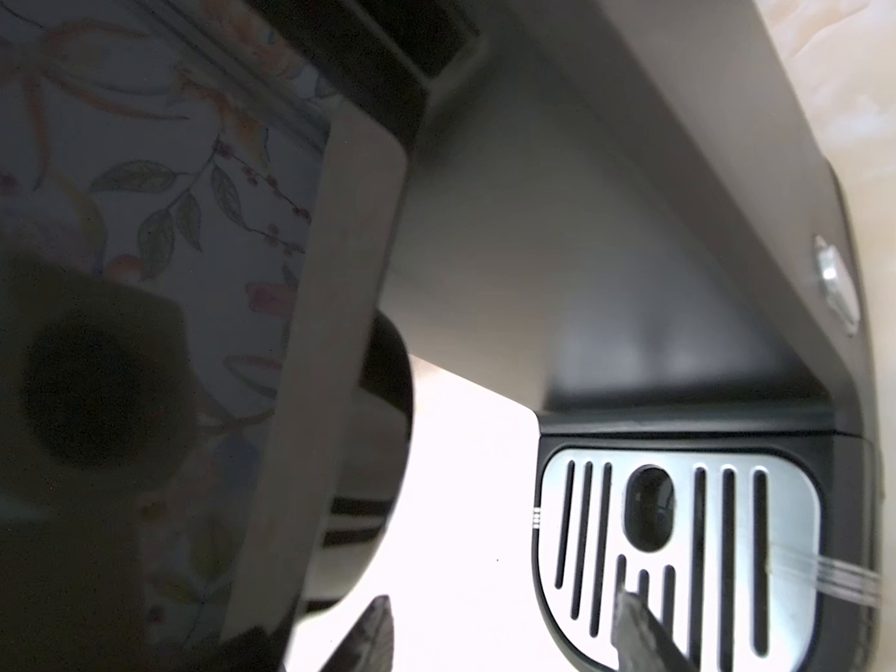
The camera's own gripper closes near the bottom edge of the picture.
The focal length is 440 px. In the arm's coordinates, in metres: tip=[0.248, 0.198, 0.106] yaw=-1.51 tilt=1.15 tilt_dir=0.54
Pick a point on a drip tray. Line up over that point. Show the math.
Drip tray: pixel (680, 575)
Spot straight below the gripper: (676, 624)
Offset right in the image ≈ 0.004 m
Offset up in the image ≈ 0.014 m
Image right, in the arm's axes = (cos(yaw), sin(yaw)) = (cos(-1.51), sin(-1.51)) = (0.061, -0.998)
Image up, in the arm's axes = (-sin(yaw), cos(yaw)) = (0.998, 0.061)
Move = offset right * image right + offset up * image up = 0.004 * (0.061, -0.998) + 0.014 * (0.998, 0.061) = (0.014, -0.003) m
Goal = tip + move = (0.248, 0.198) + (0.014, -0.003) = (0.262, 0.195) m
Length of the move = sqrt(0.014^2 + (-0.003)^2) = 0.014 m
Lined up to begin with (within 0.02 m)? 0.014 < 0.02, so yes
